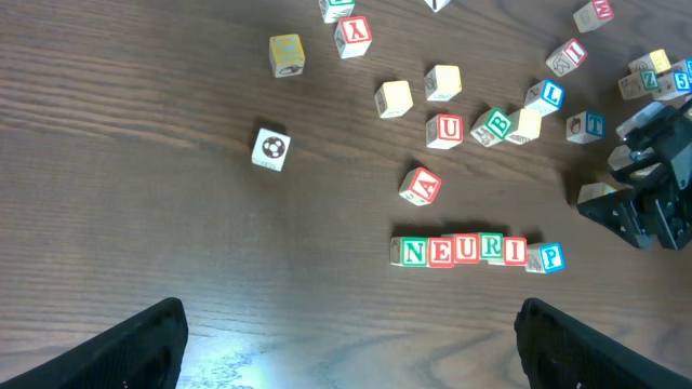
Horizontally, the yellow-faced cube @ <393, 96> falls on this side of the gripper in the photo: right
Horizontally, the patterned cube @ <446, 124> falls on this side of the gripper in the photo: right
